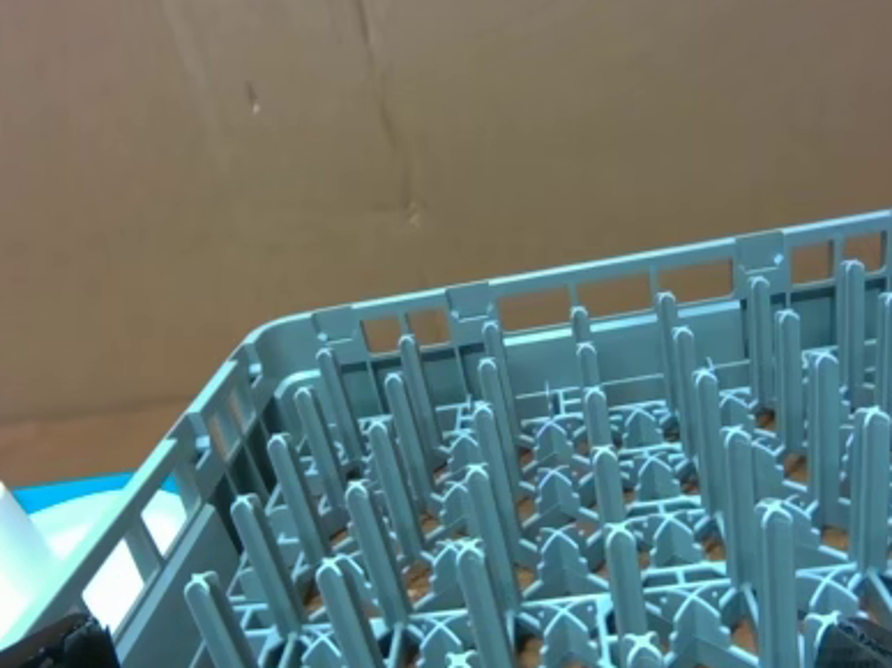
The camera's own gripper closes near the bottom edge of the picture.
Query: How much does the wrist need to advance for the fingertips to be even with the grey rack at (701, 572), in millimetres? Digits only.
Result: 201
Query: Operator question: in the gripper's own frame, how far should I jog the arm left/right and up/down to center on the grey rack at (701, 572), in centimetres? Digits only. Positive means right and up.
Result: [10.7, -14.8]
